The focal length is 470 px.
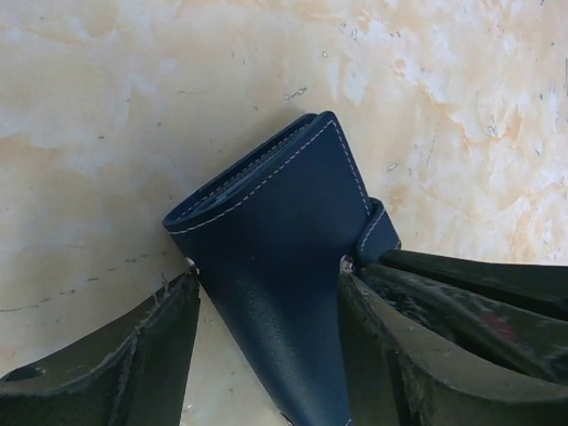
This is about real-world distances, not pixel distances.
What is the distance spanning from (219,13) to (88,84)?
51 millimetres

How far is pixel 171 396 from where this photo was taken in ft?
0.37

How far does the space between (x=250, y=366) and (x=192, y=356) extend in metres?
0.03

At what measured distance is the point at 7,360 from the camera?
11.9 centimetres

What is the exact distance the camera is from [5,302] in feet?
0.39

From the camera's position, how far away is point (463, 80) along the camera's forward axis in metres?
0.24

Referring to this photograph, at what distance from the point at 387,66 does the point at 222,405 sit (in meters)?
0.15

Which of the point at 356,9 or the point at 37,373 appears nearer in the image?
the point at 37,373

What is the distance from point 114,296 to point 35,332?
0.02m

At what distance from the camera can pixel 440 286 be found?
137mm

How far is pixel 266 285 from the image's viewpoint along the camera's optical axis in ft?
0.48

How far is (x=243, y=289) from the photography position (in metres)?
0.14

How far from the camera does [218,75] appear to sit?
154 mm

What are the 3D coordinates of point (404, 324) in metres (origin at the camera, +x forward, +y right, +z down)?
(0.100, 0.026, 0.024)

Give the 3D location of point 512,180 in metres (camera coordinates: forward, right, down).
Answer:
(0.283, 0.134, -0.019)

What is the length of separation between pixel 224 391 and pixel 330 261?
59 millimetres

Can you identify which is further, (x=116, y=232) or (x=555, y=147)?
(x=555, y=147)

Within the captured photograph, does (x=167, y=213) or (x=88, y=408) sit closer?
(x=88, y=408)

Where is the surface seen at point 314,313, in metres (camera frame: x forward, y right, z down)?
(0.159, 0.010, 0.034)

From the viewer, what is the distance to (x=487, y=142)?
0.26 meters

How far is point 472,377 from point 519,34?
0.866 feet

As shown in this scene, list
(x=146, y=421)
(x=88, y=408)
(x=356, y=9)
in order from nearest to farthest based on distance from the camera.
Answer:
(x=88, y=408) < (x=146, y=421) < (x=356, y=9)

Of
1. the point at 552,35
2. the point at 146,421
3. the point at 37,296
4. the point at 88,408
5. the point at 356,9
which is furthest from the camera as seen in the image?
the point at 552,35
